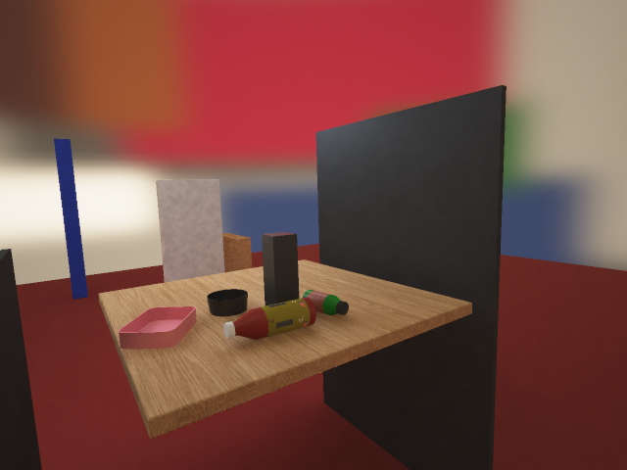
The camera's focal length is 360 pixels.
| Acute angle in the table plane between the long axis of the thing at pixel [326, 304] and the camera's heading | 46° |
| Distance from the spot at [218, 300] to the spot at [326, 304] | 11.5 in |
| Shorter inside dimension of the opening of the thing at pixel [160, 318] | 4.2 in |
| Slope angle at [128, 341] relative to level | 90° |
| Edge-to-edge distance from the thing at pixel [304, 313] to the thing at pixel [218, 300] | 4.8 in |
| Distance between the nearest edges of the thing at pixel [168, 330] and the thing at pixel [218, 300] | 1.6 in |
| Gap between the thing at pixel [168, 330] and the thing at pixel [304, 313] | 3.7 in |
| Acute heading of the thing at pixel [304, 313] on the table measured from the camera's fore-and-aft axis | 58° |
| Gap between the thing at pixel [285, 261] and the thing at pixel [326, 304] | 1.4 in |
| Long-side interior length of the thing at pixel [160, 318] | 5.8 in |
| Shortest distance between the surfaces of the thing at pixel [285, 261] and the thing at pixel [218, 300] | 2.7 in |
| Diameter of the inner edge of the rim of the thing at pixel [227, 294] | 3.7 in |
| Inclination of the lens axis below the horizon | 7° |
